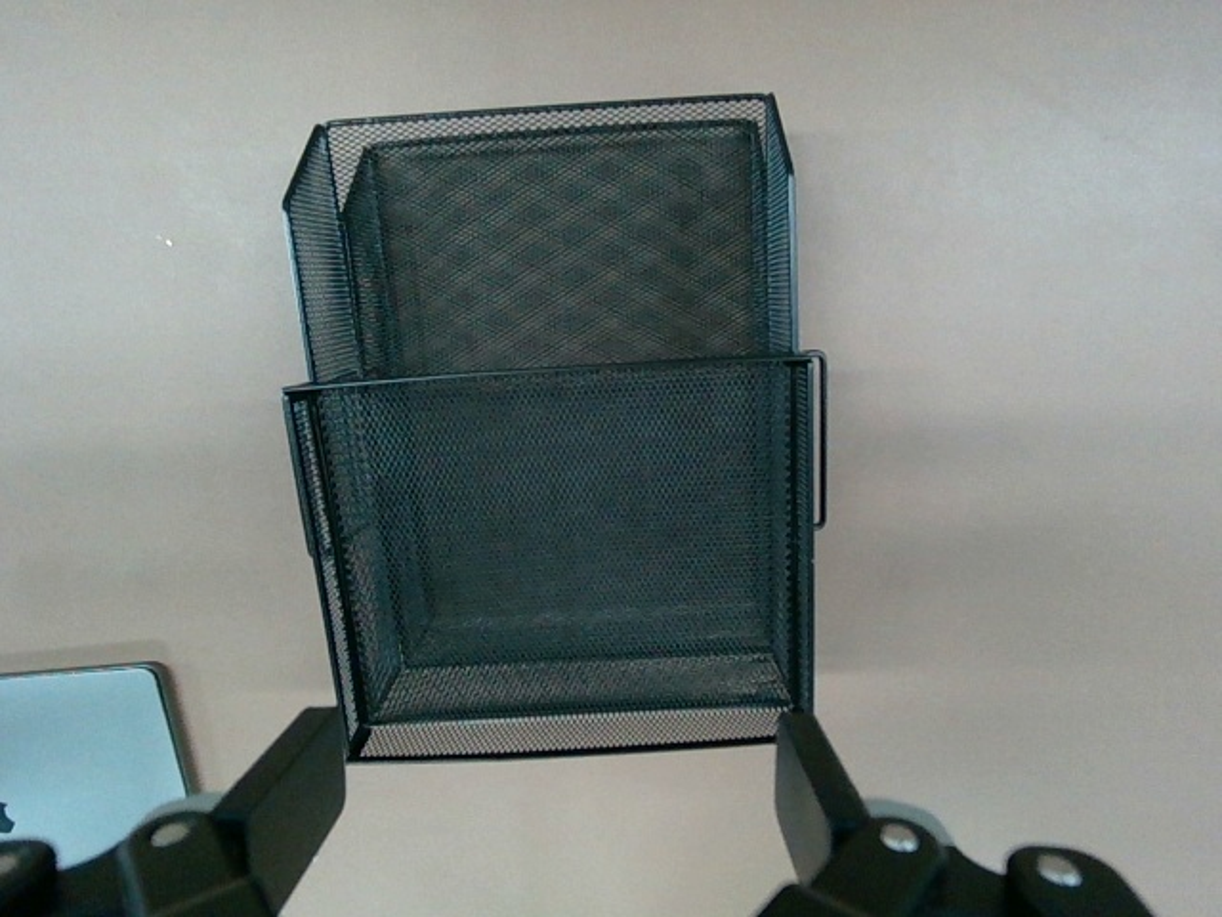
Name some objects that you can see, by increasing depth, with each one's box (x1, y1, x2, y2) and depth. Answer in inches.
1. black wire mesh basket: [284, 96, 798, 382], 18.4 in
2. black wire mesh basket: [284, 355, 823, 758], 20.3 in
3. silver tablet: [0, 665, 189, 867], 21.9 in

